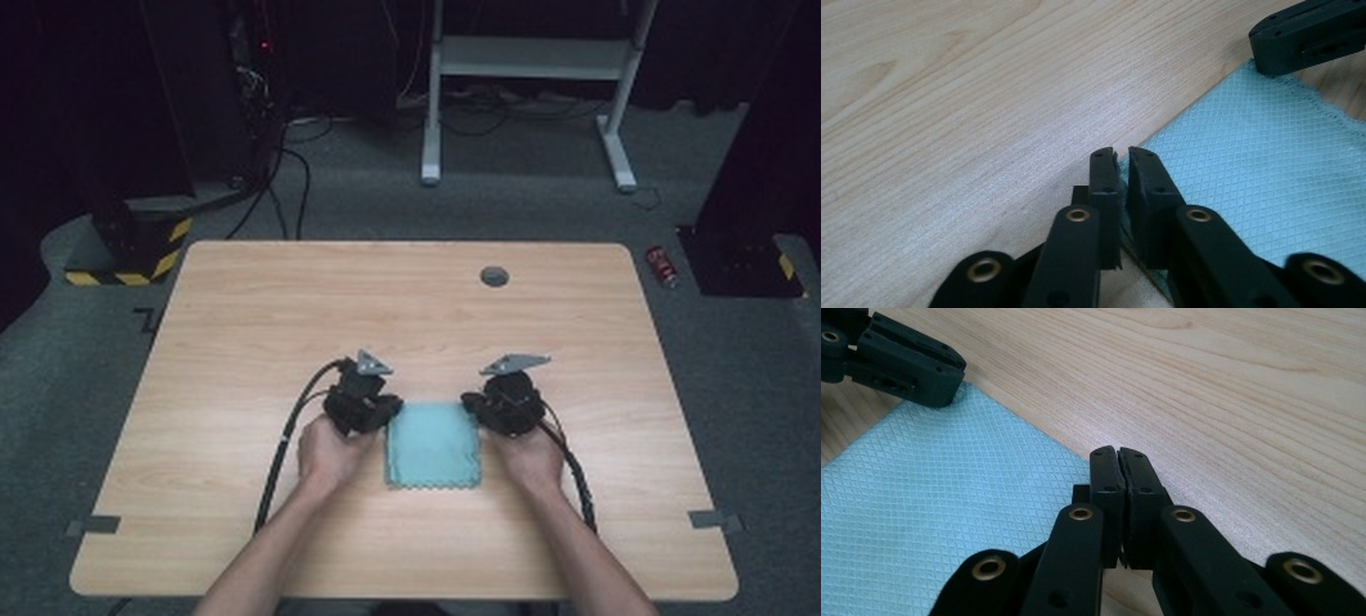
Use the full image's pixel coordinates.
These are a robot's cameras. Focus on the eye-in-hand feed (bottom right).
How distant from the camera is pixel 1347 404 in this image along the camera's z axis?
122 mm

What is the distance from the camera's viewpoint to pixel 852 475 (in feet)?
0.420

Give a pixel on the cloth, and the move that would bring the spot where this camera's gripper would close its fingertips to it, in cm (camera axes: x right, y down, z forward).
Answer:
(936, 500), offset (-7.6, 1.1, 0.8)

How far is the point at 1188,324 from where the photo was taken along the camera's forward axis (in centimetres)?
15.6

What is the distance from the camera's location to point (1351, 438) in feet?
0.375

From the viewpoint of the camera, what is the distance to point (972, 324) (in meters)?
0.179

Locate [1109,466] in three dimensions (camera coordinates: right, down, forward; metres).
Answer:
(0.005, 0.001, 0.086)

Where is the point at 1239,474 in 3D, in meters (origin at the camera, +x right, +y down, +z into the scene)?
(0.059, 0.005, 0.113)

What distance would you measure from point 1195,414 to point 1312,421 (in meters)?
0.049

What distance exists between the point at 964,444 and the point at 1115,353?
0.300ft

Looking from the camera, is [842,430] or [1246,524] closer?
[1246,524]

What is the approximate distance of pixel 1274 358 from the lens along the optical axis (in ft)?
0.453

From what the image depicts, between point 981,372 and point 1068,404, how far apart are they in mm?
57

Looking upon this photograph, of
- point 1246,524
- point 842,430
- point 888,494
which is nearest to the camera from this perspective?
point 1246,524

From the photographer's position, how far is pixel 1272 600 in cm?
4.5

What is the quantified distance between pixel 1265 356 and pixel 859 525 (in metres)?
0.204

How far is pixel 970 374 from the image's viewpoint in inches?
6.20
